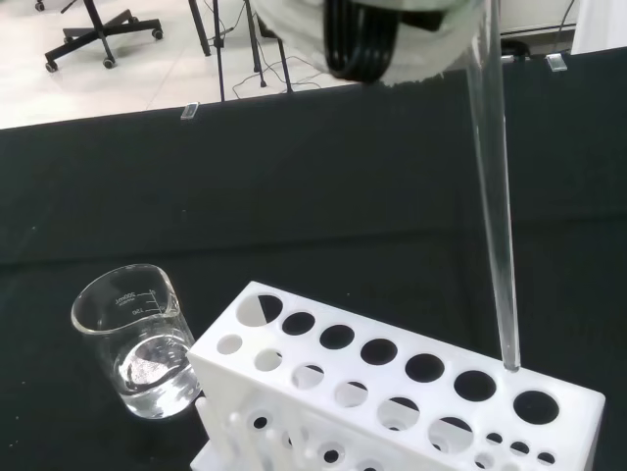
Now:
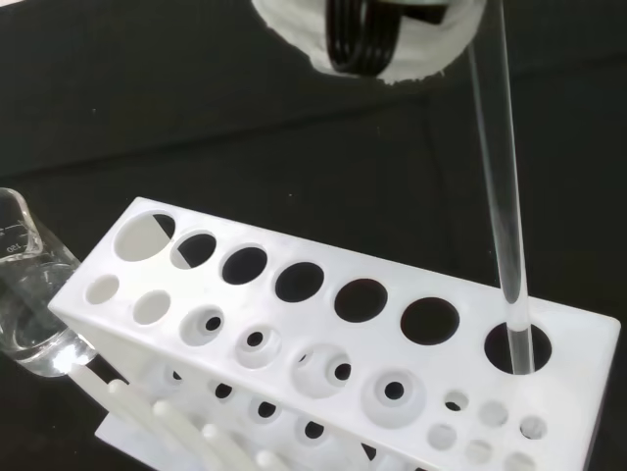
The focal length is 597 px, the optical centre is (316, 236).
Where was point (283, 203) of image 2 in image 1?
[343, 299]
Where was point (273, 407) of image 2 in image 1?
[337, 454]
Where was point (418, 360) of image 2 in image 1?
[467, 410]
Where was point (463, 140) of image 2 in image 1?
[488, 266]
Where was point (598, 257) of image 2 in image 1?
[591, 365]
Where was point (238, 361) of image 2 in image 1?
[335, 403]
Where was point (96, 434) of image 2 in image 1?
[191, 464]
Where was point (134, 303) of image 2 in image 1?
[255, 356]
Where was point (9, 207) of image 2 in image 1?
[151, 278]
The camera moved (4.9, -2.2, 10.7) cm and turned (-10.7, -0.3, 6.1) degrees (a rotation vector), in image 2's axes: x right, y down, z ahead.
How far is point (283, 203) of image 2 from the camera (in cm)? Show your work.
Match in image 1: (343, 299)
Lens distortion: small
Corrected for the turn = (343, 299) rotated by (10.7, 0.3, -6.1) degrees = (347, 184)
Parallax in x = 347 - 283 = 64 px
Pixels from centre = 347 - 316 = 31 px
Depth = (focal length * move right - pixels from centre * move ahead) / parallax = (597 * 4.9 - 31 * 10.7) / 64 = (2925.3 - 331.7) / 64 = 2593.6 / 64 = 40.5 cm
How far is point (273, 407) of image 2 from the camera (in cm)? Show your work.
Match in image 1: (337, 454)
Lens distortion: small
Corrected for the turn = (337, 454) rotated by (10.7, 0.3, -6.1) degrees = (355, 331)
Parallax in x = 355 - 273 = 82 px
Pixels from centre = 355 - 316 = 39 px
Depth = (focal length * move right - pixels from centre * move ahead) / parallax = (597 * 4.9 - 39 * 10.7) / 82 = (2925.3 - 417.3) / 82 = 2508 / 82 = 30.6 cm
